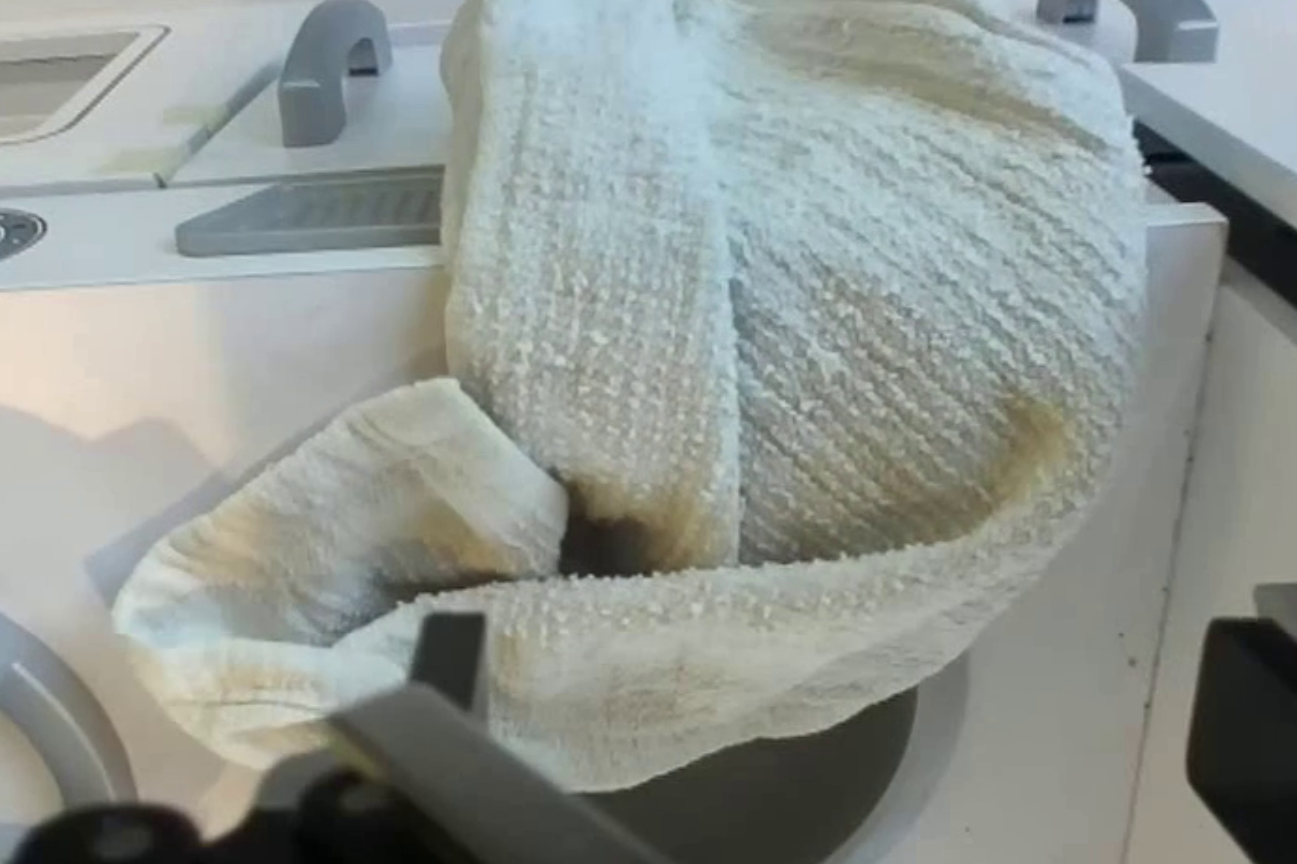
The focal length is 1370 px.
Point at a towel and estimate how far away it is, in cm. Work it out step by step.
Location: (745, 465)
Edge pixels: (444, 255), (1031, 580)
Apparent span = √((1031 − 444)² + (580 − 255)²) = 671 px
Actual span ≈ 13.0 cm
Depth = focal length × actual span ÷ apparent span = 1370 × 13.0 ÷ 671 = 26.5 cm
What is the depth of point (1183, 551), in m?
0.300
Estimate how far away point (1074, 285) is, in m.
0.256
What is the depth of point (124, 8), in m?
0.678
